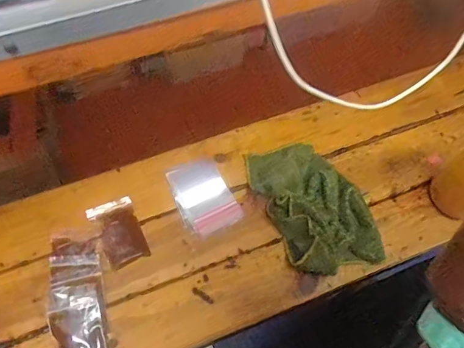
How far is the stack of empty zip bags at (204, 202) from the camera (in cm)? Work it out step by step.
Edge pixels: (188, 162), (218, 230)
Actual size ≈ 11.1 cm
Size in pixels = √((218 − 188)² + (230 − 162)²) = 74 px
Focal length ≈ 420 px
Distance from the camera = focal length × actual size ÷ size in pixels = 420 × 11.1 ÷ 74 = 63.0 cm
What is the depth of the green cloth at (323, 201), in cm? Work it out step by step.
Edge pixels: (269, 152), (334, 275)
Actual size ≈ 20.1 cm
Size in pixels = √((334 − 269)² + (275 − 152)²) = 139 px
Distance from the camera = focal length × actual size ÷ size in pixels = 420 × 20.1 ÷ 139 = 60.7 cm
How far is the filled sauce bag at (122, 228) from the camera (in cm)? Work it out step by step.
Edge pixels: (106, 203), (129, 263)
Actual size ≈ 9.3 cm
Size in pixels = √((129 − 106)² + (263 − 203)²) = 64 px
Distance from the camera = focal length × actual size ÷ size in pixels = 420 × 9.3 ÷ 64 = 61.0 cm
